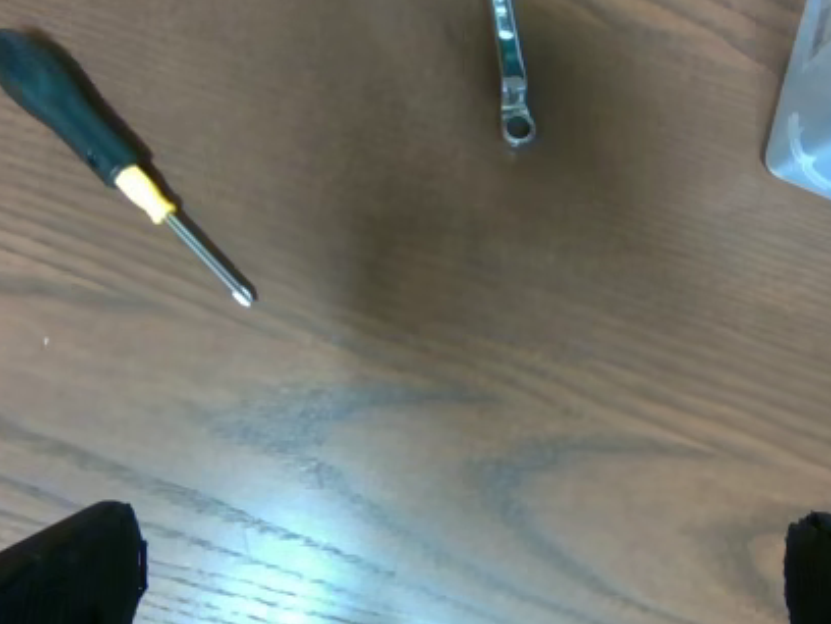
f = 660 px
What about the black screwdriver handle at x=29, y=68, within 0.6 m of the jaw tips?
Yes

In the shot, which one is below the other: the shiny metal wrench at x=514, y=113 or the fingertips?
In the shot, the fingertips are below the shiny metal wrench at x=514, y=113.

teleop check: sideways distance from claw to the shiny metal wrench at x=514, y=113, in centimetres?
Best guess: 2.2 cm to the right.

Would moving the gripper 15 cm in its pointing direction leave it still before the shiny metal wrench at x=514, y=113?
Yes

